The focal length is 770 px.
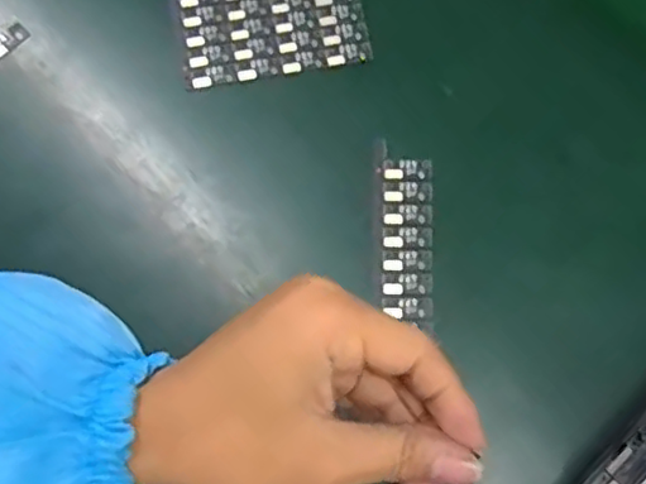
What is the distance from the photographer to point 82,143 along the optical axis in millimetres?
336

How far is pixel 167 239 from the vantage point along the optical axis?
323 mm

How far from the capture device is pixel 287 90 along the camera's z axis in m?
0.346

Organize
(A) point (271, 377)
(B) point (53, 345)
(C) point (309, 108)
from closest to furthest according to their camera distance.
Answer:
(A) point (271, 377) < (B) point (53, 345) < (C) point (309, 108)

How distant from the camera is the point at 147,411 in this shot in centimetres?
24.4

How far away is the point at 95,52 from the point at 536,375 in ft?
0.774

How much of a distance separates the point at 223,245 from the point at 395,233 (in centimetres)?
7.2

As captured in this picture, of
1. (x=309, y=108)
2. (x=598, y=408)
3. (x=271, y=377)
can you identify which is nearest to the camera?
(x=271, y=377)

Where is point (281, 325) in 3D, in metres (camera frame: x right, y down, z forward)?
(-0.013, 0.026, 0.241)

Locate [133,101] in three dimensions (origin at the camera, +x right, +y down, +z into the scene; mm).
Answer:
(-81, -60, 342)

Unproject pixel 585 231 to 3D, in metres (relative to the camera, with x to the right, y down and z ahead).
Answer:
(0.111, -0.004, 0.316)

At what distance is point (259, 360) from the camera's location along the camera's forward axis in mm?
240

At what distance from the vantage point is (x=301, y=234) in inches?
12.64

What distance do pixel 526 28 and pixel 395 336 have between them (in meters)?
0.195

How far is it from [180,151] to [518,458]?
19.0cm

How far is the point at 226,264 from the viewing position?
31.9 centimetres

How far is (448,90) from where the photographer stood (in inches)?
13.57

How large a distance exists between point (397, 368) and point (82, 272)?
14.1 cm

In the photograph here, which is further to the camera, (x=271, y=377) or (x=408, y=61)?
(x=408, y=61)

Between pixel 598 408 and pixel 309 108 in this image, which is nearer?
pixel 598 408

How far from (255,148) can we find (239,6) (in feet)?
0.224

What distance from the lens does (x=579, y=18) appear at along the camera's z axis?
373 millimetres

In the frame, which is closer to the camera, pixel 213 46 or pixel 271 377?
pixel 271 377
